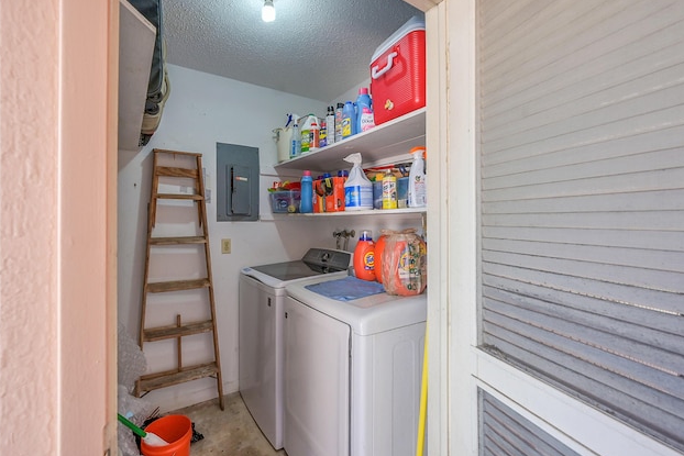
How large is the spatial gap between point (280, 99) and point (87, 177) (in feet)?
7.82

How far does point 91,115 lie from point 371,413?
4.22ft

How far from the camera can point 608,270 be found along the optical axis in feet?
1.71

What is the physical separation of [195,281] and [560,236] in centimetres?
223

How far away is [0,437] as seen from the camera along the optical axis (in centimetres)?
32

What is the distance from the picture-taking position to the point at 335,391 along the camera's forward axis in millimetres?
1229

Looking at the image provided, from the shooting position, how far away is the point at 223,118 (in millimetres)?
2268

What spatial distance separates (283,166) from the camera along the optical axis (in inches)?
97.6

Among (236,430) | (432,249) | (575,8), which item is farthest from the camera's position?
(236,430)

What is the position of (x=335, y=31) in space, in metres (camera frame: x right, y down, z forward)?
(-0.04, -1.20, 1.66)

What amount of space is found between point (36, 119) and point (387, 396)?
1.34 m

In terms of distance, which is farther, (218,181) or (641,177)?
(218,181)

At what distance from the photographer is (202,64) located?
6.75ft

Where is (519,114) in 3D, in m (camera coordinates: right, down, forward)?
(0.44, -0.28, 0.67)

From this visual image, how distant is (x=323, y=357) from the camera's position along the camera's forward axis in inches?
51.4

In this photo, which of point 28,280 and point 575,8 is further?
point 575,8

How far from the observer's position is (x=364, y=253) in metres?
1.70

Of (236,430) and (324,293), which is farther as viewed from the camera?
(236,430)

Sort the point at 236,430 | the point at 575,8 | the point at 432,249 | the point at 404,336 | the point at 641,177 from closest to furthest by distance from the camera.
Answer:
the point at 641,177, the point at 575,8, the point at 432,249, the point at 404,336, the point at 236,430

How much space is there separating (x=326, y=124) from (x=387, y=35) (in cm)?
66

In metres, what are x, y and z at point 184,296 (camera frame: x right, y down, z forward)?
(-1.23, 0.53, 2.14)

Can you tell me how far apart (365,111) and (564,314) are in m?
1.30

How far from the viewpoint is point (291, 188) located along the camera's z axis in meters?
2.32
